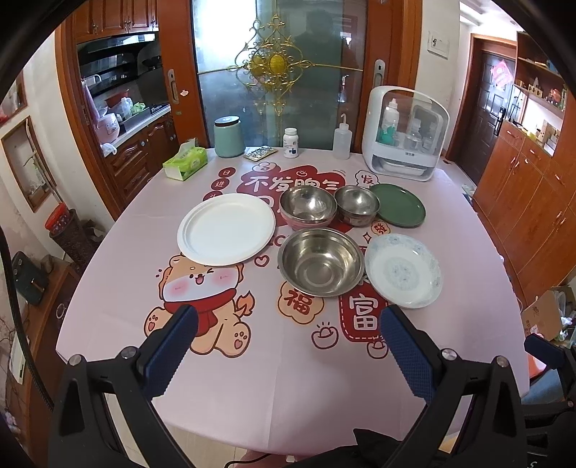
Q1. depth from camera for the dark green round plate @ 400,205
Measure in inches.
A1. 21.7 in.

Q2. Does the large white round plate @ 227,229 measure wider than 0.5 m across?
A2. No.

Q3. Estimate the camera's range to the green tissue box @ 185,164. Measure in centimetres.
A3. 63.1 cm.

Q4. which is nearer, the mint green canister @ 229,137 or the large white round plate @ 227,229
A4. The large white round plate.

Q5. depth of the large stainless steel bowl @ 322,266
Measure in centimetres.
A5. 42.9 cm.

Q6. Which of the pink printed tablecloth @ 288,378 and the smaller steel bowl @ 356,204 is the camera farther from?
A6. The smaller steel bowl.

